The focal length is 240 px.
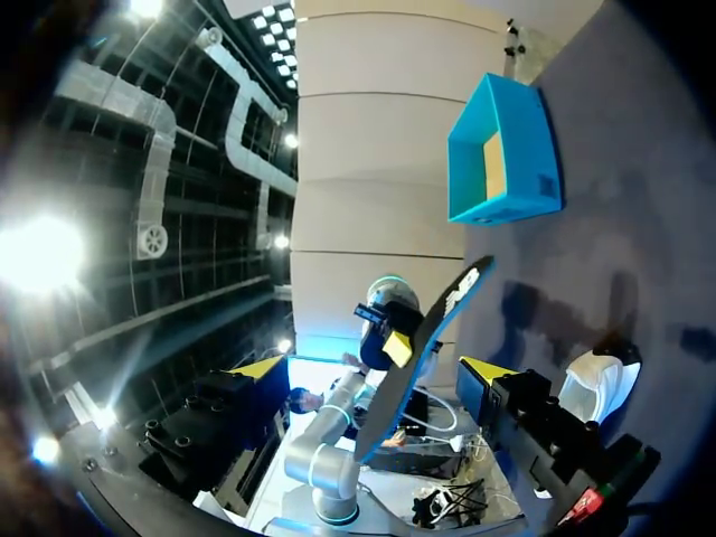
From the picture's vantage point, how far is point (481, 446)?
167.9cm

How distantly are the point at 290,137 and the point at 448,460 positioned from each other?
726.9 cm

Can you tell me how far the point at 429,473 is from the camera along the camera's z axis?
2291mm

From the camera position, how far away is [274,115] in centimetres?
463.1

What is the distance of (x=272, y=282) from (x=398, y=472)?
5.703m

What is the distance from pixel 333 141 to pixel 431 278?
4.727 feet

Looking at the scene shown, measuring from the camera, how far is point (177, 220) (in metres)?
3.066

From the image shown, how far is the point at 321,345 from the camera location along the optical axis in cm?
216.6

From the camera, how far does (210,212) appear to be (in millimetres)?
3915

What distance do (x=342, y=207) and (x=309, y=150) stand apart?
61.3cm

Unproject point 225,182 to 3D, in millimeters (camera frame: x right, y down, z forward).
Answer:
(-3294, -2048, 4184)

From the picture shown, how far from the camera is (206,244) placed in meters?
3.988

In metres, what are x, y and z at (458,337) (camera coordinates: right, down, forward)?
(0.364, 0.268, 0.947)

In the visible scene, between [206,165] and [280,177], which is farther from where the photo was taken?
[280,177]

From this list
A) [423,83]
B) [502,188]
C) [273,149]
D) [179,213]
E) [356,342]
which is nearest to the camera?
[502,188]

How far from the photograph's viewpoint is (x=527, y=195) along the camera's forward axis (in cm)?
33.5

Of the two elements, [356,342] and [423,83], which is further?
[356,342]

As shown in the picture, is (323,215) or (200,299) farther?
(200,299)

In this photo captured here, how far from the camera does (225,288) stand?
4.730m

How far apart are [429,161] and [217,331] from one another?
517.2 centimetres

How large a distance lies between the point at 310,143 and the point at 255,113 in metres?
4.145

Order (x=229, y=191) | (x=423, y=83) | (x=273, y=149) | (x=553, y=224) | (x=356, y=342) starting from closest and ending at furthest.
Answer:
(x=553, y=224), (x=423, y=83), (x=356, y=342), (x=229, y=191), (x=273, y=149)

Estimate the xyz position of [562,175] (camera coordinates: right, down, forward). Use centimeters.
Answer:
(36.8, -19.5, 31.9)
